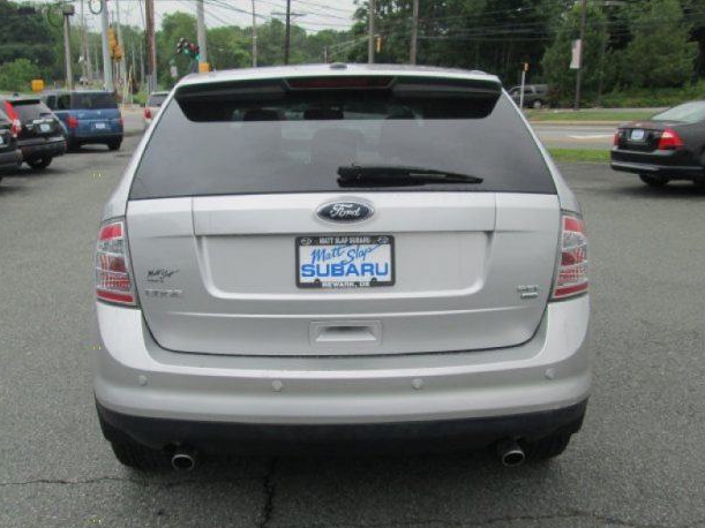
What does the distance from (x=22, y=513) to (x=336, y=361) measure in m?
1.51

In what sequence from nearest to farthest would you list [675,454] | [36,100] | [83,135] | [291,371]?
1. [291,371]
2. [675,454]
3. [36,100]
4. [83,135]

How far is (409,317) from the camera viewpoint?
9.03 feet

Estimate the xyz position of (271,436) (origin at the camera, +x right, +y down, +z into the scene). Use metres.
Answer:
(-0.29, 0.61, 2.68)

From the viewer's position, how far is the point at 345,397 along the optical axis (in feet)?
8.78

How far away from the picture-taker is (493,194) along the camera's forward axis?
2843 mm

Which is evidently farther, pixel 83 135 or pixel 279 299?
pixel 83 135

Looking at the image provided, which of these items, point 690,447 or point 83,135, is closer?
point 690,447

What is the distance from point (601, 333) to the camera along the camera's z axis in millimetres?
5580

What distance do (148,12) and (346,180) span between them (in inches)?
1295

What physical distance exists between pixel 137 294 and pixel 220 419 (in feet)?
1.84

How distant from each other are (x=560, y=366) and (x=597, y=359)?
2337mm

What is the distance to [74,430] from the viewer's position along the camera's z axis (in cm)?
385

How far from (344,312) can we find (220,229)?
20.9 inches

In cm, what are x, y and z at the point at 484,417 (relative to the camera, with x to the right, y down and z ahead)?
(47, 55, 274)

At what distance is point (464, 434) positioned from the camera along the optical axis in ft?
9.01

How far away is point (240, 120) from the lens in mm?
3051

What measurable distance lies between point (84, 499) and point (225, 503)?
0.60m

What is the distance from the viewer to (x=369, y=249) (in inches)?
108

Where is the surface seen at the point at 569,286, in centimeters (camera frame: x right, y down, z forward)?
(83, 9, 295)

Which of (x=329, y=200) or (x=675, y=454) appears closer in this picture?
(x=329, y=200)

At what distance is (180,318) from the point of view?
276 cm

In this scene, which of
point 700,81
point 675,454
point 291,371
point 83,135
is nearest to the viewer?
point 291,371
